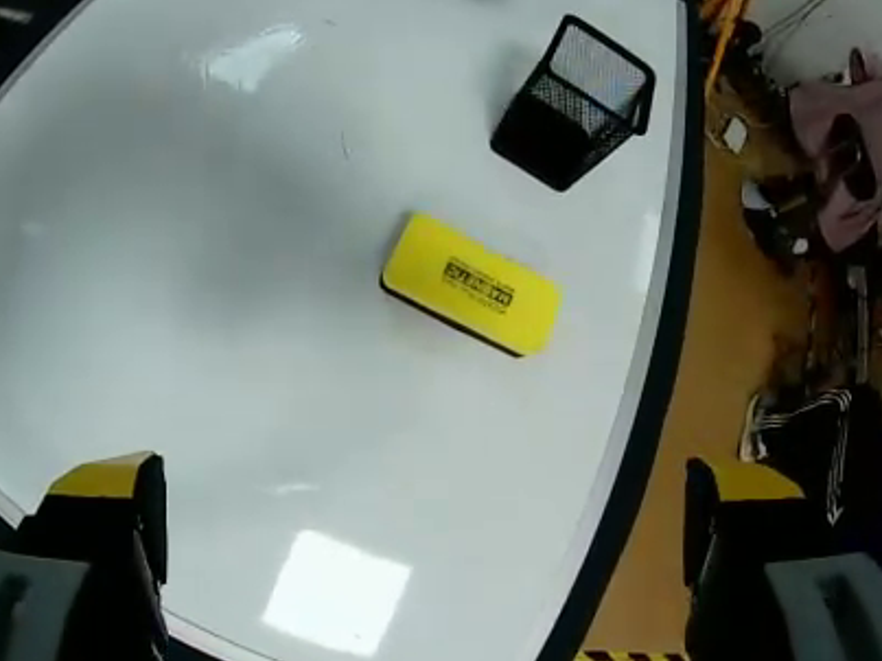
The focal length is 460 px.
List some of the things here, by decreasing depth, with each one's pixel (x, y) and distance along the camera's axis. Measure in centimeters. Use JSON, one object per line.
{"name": "yellow whiteboard eraser", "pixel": [432, 268], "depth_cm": 27.2}
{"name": "black mesh pen holder", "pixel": [587, 95], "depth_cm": 25.1}

